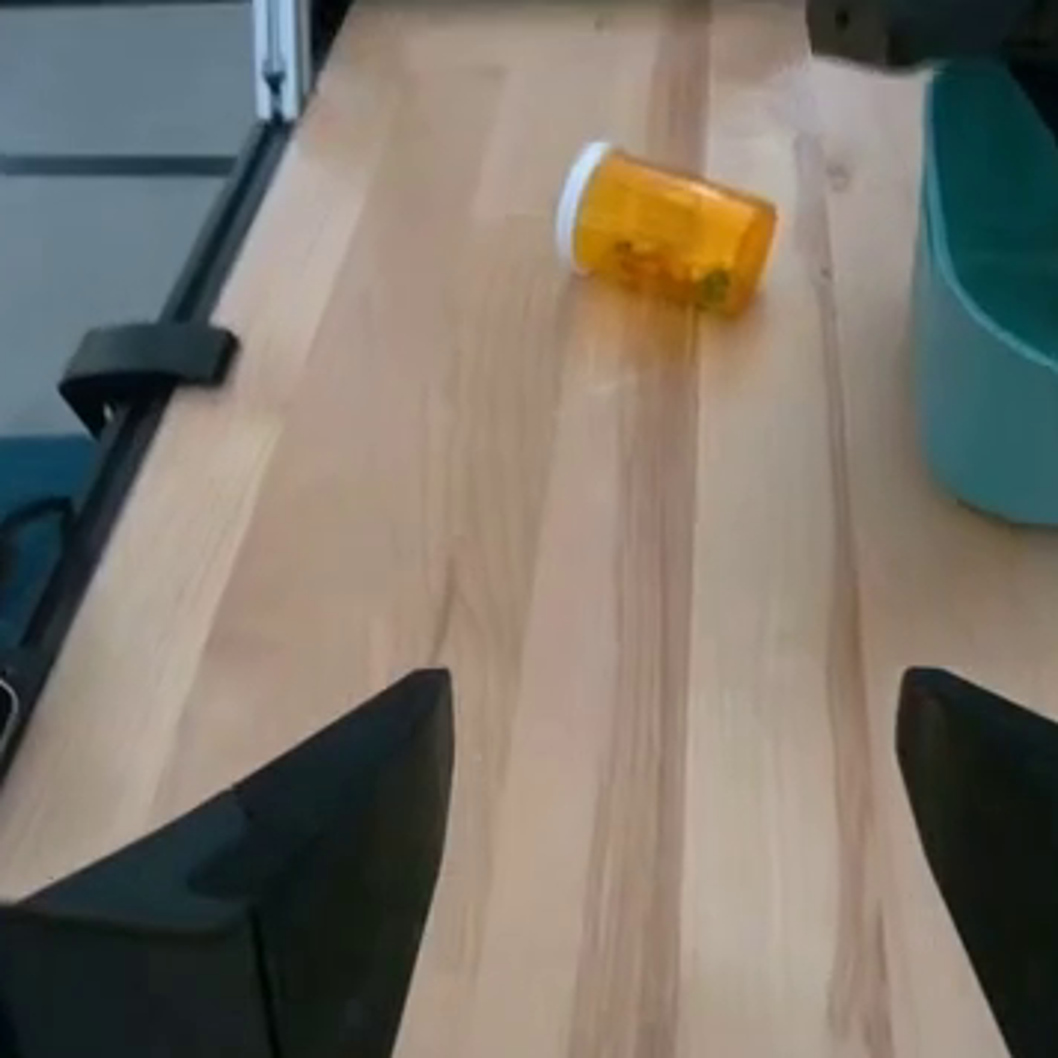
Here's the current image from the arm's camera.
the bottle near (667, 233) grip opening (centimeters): 4
